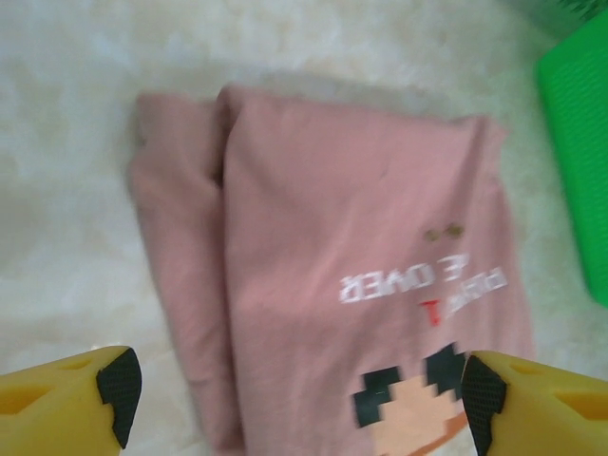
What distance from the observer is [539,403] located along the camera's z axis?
2.60 inches

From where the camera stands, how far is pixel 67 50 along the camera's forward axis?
0.165m

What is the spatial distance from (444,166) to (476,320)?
9.3 cm

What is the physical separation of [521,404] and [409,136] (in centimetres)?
16.0

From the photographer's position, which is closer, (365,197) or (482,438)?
(482,438)

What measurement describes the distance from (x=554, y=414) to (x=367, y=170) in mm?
141

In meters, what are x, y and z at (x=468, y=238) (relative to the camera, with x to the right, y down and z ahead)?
(0.101, 0.005, 0.221)

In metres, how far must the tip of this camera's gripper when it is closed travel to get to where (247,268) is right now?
0.076

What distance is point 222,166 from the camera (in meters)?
0.175

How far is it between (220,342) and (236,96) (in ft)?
0.363

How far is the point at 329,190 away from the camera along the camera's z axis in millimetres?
178

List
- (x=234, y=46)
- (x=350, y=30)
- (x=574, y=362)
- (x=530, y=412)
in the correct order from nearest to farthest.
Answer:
(x=530, y=412)
(x=234, y=46)
(x=350, y=30)
(x=574, y=362)

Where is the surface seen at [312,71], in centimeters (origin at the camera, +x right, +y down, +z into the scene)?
(0.9, -10.4, 24.3)

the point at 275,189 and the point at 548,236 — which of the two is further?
the point at 548,236

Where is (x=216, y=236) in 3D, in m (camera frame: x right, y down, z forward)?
(-0.038, 0.002, 0.174)

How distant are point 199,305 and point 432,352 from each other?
0.384 feet

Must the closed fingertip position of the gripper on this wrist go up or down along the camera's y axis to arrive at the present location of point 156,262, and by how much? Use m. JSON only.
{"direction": "up", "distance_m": 0.020}

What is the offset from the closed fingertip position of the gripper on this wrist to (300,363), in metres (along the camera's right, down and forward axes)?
(0.000, 0.023, 0.068)

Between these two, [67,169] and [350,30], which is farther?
[350,30]

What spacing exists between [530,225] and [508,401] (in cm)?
35.3

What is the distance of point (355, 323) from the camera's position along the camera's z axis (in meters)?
0.178

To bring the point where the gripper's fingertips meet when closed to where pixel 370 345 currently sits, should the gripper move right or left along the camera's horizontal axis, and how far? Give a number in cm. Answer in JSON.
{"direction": "right", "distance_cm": 3.4}

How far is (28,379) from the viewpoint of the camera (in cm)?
7.3

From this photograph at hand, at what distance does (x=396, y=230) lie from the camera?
0.199 meters

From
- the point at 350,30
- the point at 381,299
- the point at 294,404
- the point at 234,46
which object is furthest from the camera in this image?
the point at 350,30

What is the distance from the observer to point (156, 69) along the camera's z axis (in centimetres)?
18.6

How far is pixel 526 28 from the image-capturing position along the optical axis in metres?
0.450
